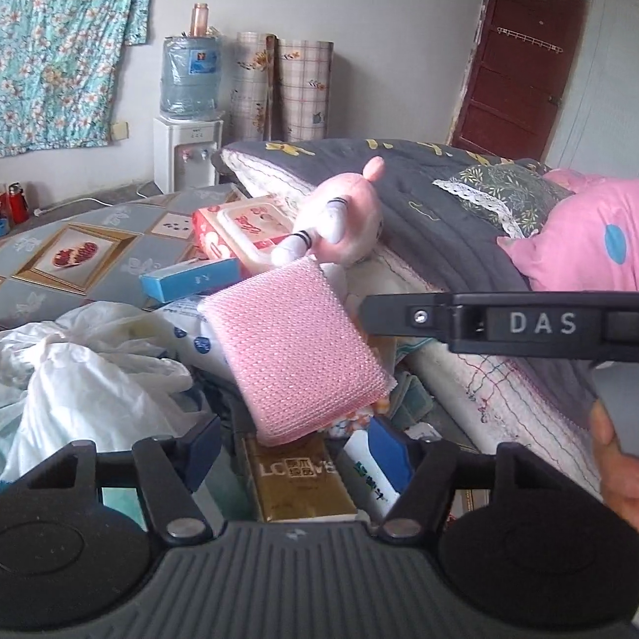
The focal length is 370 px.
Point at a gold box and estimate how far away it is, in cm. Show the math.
Position in the image: (302, 482)
Edges: (247, 479), (337, 471)
Apparent size = sqrt((337 - 247)^2 + (479 - 471)^2) = 90 px
Real size: about 5.1 cm
Depth = focal length * real size / apparent size = 370 * 5.1 / 90 = 21.0 cm
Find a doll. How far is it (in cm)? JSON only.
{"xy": [341, 217], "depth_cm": 27.1}
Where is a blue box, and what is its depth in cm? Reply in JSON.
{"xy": [193, 280], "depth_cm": 27.9}
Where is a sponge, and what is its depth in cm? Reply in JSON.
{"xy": [292, 344], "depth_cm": 22.0}
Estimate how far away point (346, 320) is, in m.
0.226
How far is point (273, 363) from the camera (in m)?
0.216
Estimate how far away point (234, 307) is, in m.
0.225
